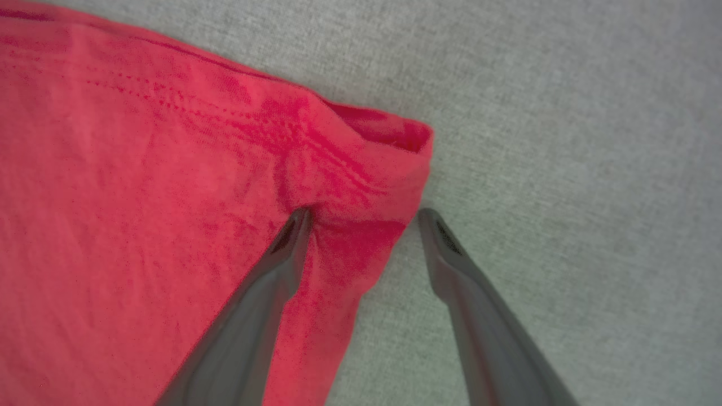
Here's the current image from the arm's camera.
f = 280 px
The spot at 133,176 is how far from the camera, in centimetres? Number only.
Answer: 9.4
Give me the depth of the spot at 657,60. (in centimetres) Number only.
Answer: 8.8
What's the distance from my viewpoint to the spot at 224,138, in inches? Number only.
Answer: 3.6
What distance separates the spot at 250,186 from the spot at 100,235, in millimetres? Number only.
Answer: 60
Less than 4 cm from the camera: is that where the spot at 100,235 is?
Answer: no
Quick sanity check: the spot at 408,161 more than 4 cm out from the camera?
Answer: yes
